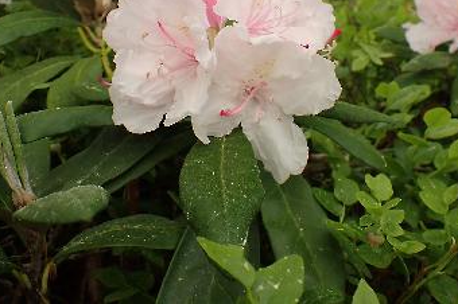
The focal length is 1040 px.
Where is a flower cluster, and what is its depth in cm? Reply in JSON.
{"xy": [228, 50], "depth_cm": 58.1}
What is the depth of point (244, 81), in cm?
58.8
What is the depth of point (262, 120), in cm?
59.9
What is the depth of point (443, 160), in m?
0.670
